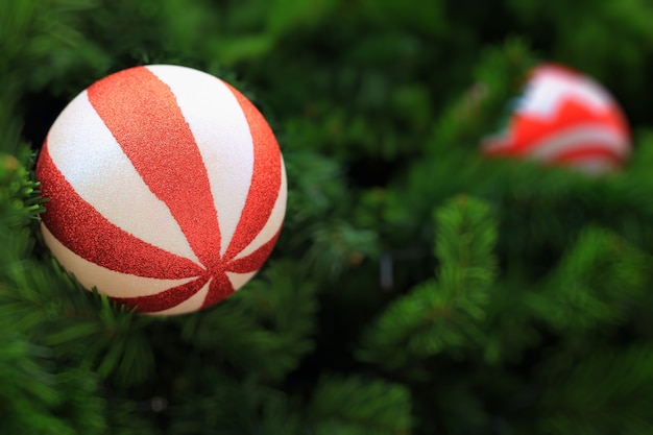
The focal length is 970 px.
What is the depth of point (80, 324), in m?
0.312
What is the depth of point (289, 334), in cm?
37.2
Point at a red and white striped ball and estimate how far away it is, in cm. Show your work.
Pixel: (162, 188)
Endpoints: (66, 106), (258, 269)
Span in pixels = sqrt((258 - 66)^2 + (269 - 106)^2) = 252 px
True span: about 8.0 cm
Depth = focal length * true span / span in pixels = 970 * 8.0 / 252 = 30.8 cm
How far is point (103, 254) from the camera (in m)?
0.304
